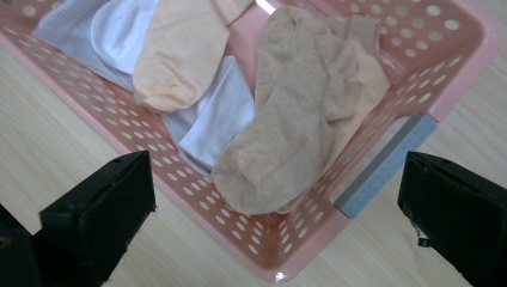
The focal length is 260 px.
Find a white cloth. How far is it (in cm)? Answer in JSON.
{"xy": [122, 18], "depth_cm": 24.5}
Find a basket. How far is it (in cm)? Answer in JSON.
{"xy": [439, 38], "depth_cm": 18.3}
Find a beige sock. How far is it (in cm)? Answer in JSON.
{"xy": [187, 32], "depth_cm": 23.1}
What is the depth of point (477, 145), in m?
0.23
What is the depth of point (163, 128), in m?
0.25
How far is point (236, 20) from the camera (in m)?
0.25
